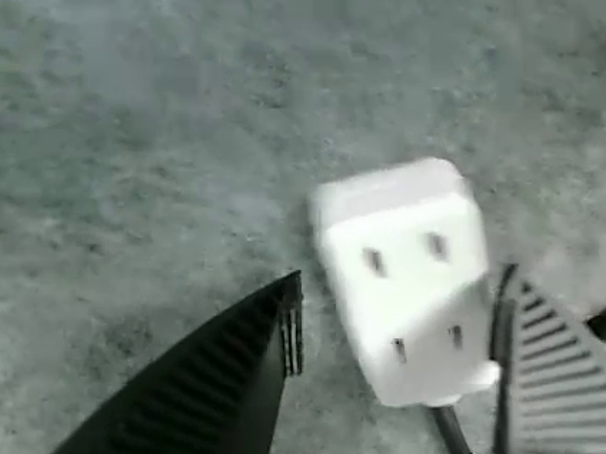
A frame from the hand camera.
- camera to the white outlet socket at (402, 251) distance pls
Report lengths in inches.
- Depth: 4.6 inches.
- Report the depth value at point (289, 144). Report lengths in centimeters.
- 13.0 centimeters.
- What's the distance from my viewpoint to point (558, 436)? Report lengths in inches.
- 3.3 inches, roughly.
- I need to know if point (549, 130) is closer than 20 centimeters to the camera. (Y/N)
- Y
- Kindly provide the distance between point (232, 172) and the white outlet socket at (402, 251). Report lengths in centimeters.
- Straight line: 3.9 centimeters.
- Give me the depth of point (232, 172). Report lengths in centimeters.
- It's 13.2 centimeters away.
